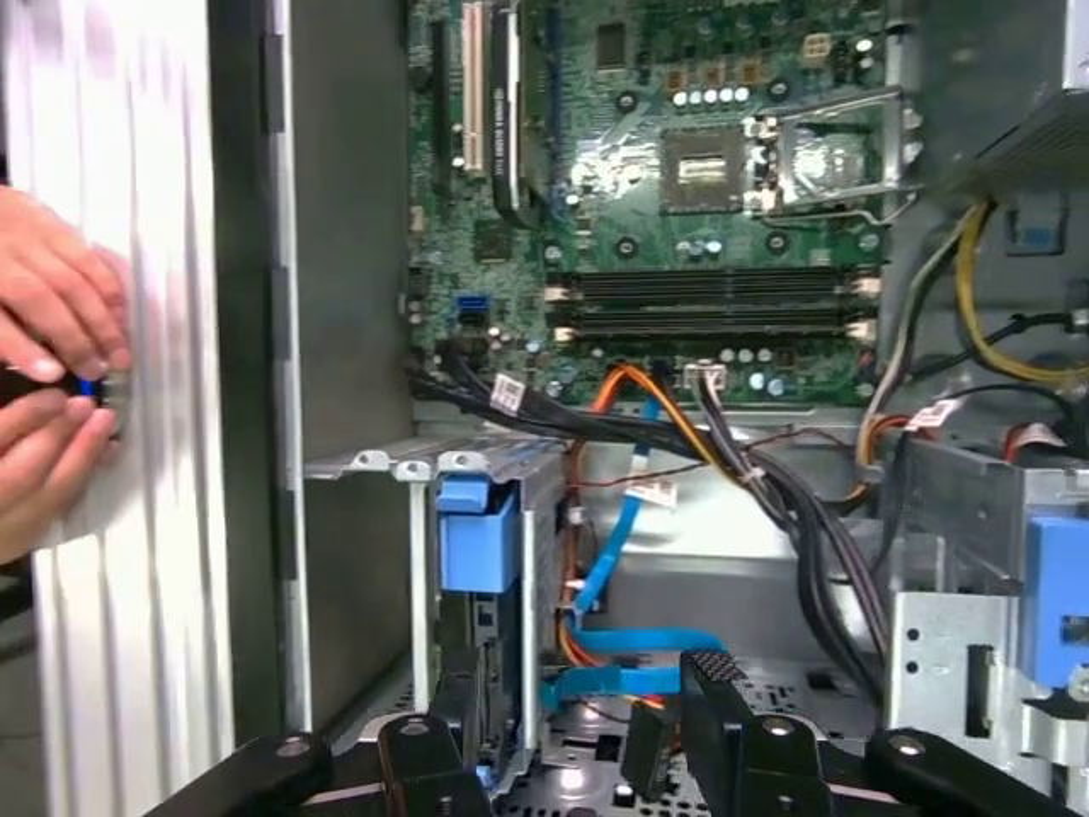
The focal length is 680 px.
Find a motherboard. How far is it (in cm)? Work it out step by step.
Pixel: (652, 177)
Opposite edges: (412, 203), (887, 203)
Size in pixels = 887 - 412 = 475 px
Actual size ≈ 24.4 cm
Depth = focal length * actual size / size in pixels = 680 * 24.4 / 475 = 34.9 cm
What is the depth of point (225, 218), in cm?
22.5
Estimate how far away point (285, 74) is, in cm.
22.4
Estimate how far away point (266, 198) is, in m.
0.225
